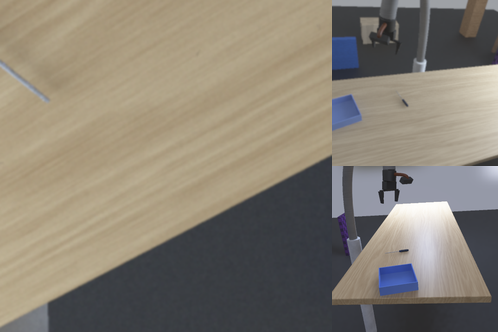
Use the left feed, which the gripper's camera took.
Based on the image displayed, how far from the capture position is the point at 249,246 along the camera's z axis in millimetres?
1653

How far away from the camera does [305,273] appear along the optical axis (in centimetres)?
173.5

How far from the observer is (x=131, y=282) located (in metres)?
1.661

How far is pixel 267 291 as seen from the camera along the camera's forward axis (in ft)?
5.741
